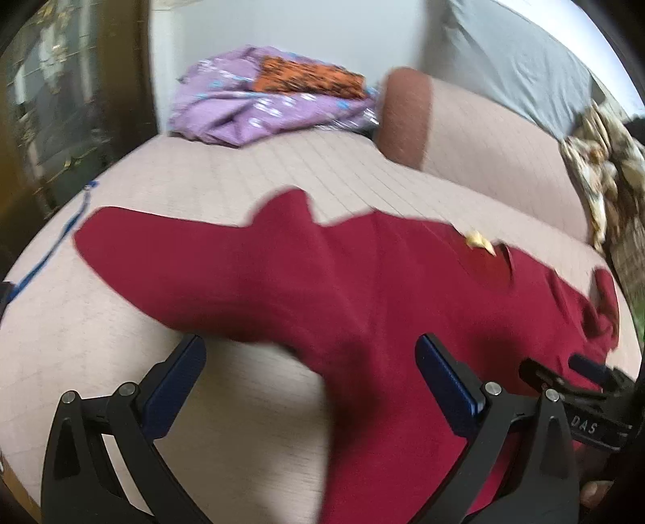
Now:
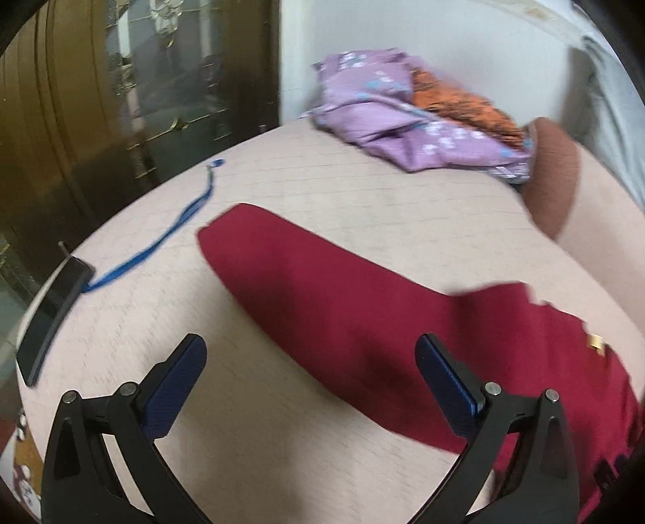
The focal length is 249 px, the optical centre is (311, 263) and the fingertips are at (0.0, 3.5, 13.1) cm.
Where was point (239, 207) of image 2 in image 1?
[100, 210]
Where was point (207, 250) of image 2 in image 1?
[81, 249]
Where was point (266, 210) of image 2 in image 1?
[117, 207]
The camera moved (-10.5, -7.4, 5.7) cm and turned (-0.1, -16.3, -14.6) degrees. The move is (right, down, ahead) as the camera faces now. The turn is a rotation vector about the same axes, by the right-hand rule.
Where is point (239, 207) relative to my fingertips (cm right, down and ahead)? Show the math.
Same point in image 1: (100, 210)
Lens distortion: too large to triangulate
Estimated depth ≈ 24.1 cm
Right of the camera ≈ -7.2 cm
Down from the camera ≈ -5.7 cm
Offset = (right, down, depth) - fingertips = (-7.2, -5.7, 24.1) - (0.0, 3.5, 13.1) = (-7.2, -9.2, 11.0) cm
Between the fingers? no
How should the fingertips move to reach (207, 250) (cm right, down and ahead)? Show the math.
Same point in image 1: (81, 249)
Lens distortion: too large to triangulate
Estimated depth ≈ 20.7 cm
Right of the camera ≈ -9.1 cm
Down from the camera ≈ -1.2 cm
Offset = (right, down, depth) - fingertips = (-9.1, -1.2, 20.7) - (0.0, 3.5, 13.1) = (-9.1, -4.7, 7.6) cm
Between the fingers? no
